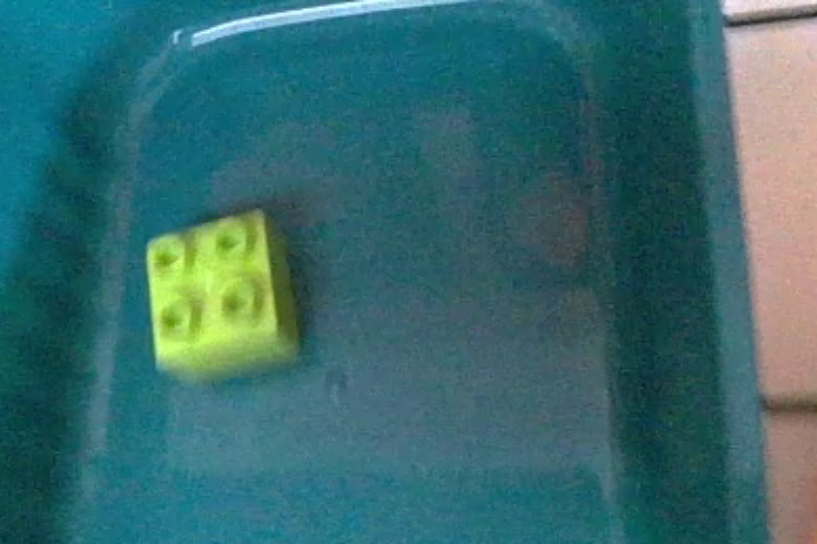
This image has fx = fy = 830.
Prompt: I'm wondering whether the small lime green brick at (221, 295) is less wide than 0.084 m.
Response: yes

